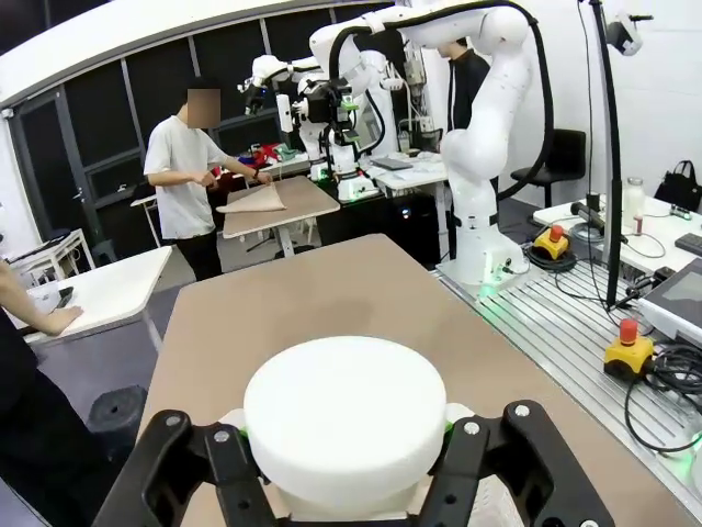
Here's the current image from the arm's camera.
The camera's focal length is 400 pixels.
Can you tell how far pixel x=496, y=247 is from the camera? 98.2 cm
Estimate depth: pixel x=234, y=224. 201.1 cm
Depth estimate for pixel x=317, y=371, please. 10.5 cm
Camera distance of pixel x=563, y=266? 101.4 cm
